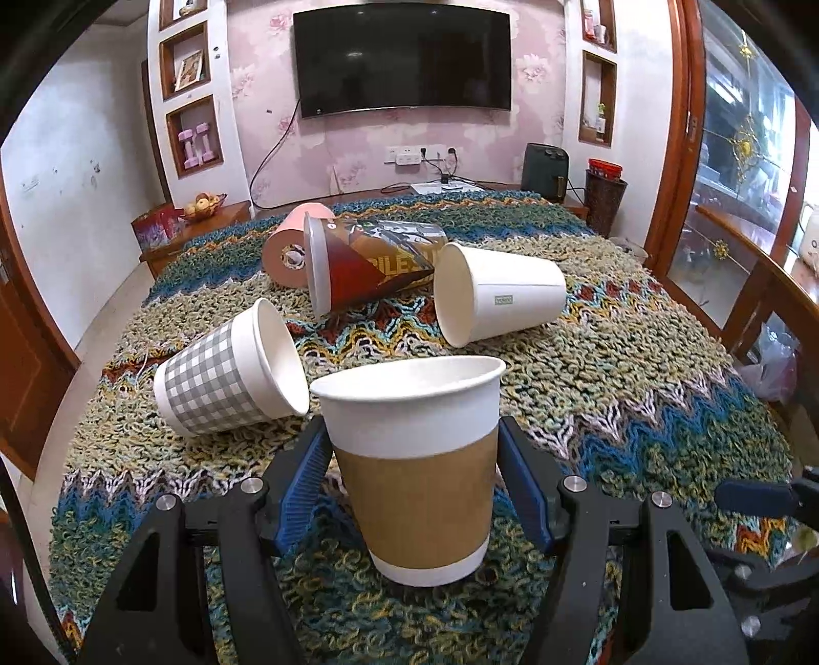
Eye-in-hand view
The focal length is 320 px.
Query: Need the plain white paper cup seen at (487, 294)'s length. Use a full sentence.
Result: From one end to the other, the plain white paper cup seen at (487, 294) is roughly 9.8 centimetres.
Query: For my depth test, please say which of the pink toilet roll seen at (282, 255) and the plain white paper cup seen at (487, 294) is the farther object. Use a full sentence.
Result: Depth comparison of the pink toilet roll seen at (282, 255) and the plain white paper cup seen at (487, 294): the farther is the pink toilet roll.
